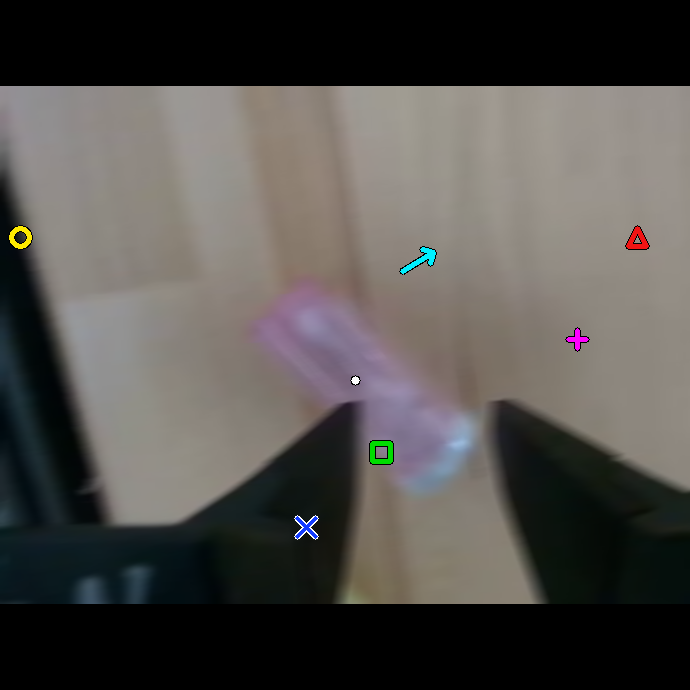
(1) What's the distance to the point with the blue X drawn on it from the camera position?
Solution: 69 millimetres.
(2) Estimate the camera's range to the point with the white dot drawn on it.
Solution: 130 millimetres.
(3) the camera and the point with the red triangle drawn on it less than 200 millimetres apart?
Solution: Yes.
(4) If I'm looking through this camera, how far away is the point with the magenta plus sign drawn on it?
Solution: 129 millimetres.
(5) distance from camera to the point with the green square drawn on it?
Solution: 136 millimetres.
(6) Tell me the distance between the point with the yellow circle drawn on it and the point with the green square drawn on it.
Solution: 121 millimetres.
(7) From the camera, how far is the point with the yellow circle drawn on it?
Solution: 139 millimetres.
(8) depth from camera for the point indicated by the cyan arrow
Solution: 128 millimetres.
